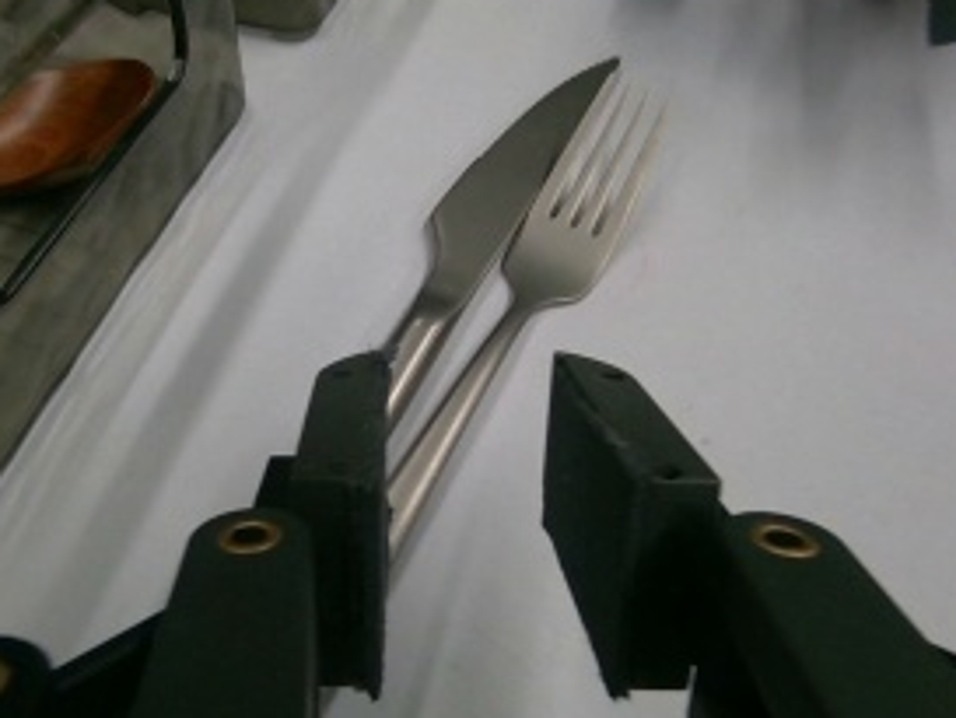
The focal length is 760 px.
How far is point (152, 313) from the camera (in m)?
0.17
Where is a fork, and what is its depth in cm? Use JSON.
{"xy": [569, 236], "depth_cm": 19.2}
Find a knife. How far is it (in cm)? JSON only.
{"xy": [481, 208], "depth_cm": 19.5}
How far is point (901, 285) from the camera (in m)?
0.19
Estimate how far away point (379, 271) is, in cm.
18.6
